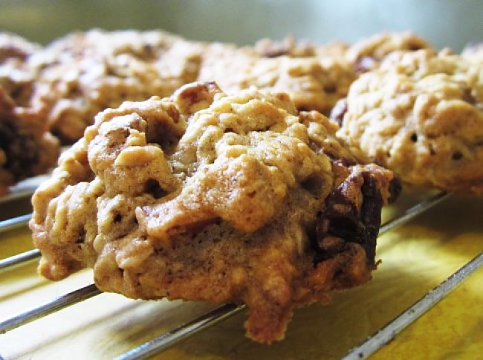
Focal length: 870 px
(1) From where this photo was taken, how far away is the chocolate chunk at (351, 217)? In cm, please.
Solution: 14.2 centimetres
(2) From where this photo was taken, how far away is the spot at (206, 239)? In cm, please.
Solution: 13.8 centimetres
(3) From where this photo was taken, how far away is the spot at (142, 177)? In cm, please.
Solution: 14.2 centimetres
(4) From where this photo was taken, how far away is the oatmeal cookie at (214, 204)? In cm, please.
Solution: 13.6 centimetres
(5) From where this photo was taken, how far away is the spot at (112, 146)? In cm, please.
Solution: 14.6 centimetres
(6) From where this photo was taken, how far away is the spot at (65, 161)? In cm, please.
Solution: 15.4 centimetres
